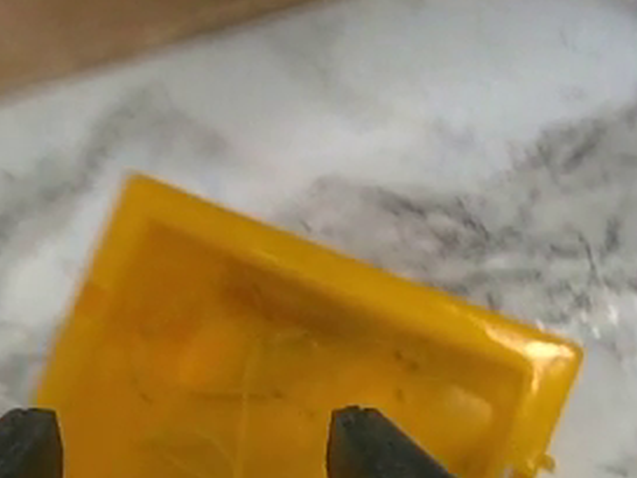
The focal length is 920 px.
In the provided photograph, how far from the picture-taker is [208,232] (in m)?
0.227

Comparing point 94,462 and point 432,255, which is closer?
point 94,462

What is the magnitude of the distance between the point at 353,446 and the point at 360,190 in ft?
0.610

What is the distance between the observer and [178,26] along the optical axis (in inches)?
12.39

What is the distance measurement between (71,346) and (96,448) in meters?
0.043

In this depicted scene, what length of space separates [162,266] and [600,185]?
0.461ft

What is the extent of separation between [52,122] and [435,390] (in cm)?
16.4

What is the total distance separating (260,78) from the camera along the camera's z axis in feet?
1.045

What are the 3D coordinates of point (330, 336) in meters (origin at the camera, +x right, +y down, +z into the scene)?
(0.003, 0.031, 0.291)

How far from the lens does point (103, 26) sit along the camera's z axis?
1.043 feet

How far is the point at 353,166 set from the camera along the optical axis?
0.307 m

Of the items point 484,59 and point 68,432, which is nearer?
point 68,432

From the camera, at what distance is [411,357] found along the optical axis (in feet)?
0.935

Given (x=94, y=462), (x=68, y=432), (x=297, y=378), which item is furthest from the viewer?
(x=297, y=378)

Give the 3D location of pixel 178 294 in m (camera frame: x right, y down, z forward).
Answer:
(-0.042, 0.017, 0.269)

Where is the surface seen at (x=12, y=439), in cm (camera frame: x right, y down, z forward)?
(-4.2, 2.8, 12.2)

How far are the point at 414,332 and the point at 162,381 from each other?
0.333 ft

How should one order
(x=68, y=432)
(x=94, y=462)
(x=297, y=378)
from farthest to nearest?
(x=297, y=378)
(x=94, y=462)
(x=68, y=432)

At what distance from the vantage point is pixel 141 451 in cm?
28.7

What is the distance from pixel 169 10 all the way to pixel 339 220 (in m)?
0.093

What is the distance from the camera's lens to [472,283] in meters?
0.294

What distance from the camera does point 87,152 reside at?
1.053 ft
